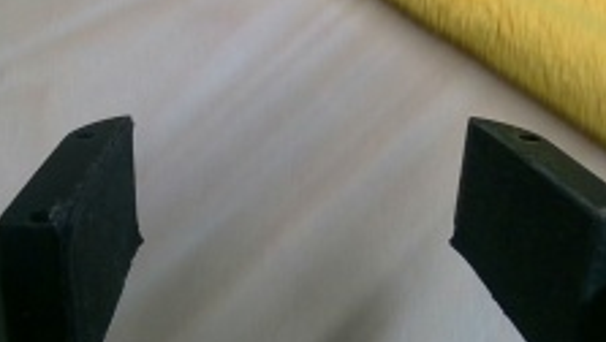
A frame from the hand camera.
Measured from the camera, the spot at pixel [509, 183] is 0.090m away.
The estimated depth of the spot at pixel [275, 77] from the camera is 0.147m.
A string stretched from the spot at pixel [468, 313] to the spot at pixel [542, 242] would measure 0.051m.
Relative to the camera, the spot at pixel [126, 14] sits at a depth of 0.147m.
